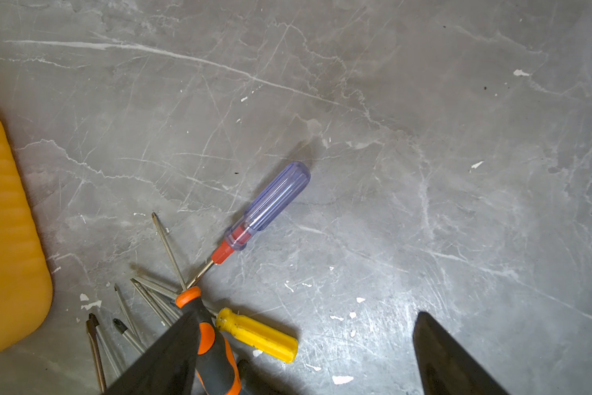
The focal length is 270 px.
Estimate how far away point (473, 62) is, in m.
0.196
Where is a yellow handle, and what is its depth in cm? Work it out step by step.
Pixel: (253, 332)
Endpoints: (217, 315), (296, 353)
Size in pixels = √((296 − 217)² + (353 − 315)²) = 88 px
Real size ≈ 6.8 cm
Distance = focal length × real size / size in pixels = 270 × 6.8 / 88 = 20.9 cm
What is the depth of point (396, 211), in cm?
20.4
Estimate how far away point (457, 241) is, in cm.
19.7
